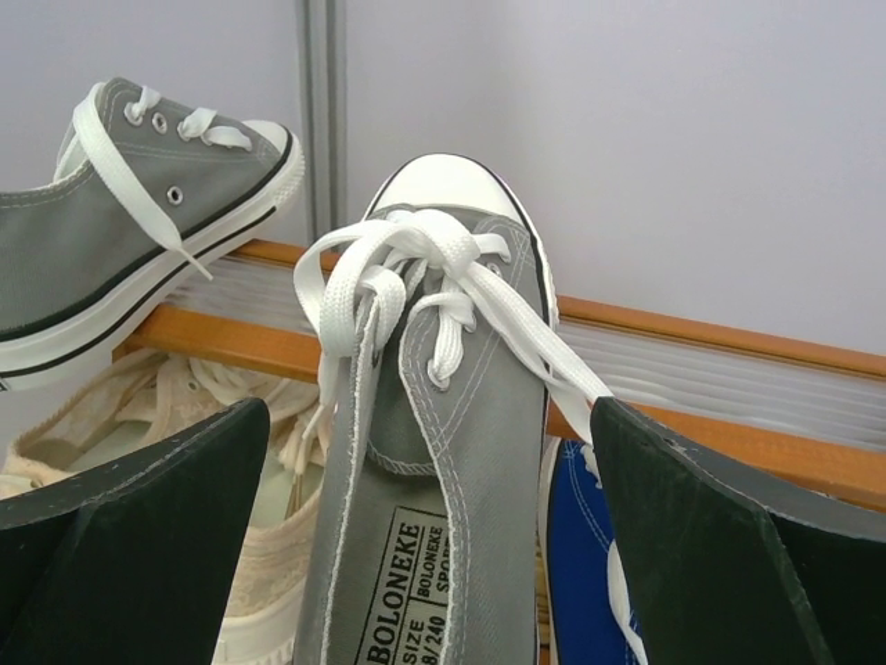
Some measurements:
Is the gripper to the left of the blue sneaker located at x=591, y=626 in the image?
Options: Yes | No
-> Yes
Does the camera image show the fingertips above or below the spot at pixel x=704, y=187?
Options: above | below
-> below
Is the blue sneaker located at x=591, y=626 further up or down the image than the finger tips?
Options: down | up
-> down
